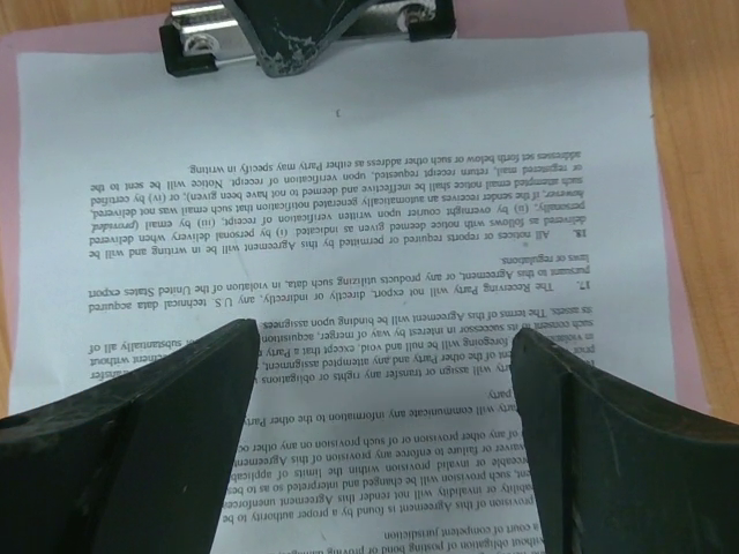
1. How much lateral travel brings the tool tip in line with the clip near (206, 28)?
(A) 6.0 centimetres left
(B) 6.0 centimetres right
(A)
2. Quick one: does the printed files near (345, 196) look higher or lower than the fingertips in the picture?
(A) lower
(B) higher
(B)
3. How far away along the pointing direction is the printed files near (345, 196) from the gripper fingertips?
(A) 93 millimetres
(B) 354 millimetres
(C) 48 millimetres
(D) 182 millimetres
(C)
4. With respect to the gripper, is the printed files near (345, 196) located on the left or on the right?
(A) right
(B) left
(B)
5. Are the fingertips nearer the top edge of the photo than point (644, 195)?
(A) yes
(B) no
(B)
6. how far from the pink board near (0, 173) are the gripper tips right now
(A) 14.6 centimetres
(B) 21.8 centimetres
(A)
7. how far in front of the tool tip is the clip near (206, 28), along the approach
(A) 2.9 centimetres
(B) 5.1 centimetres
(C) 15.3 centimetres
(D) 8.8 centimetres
(D)
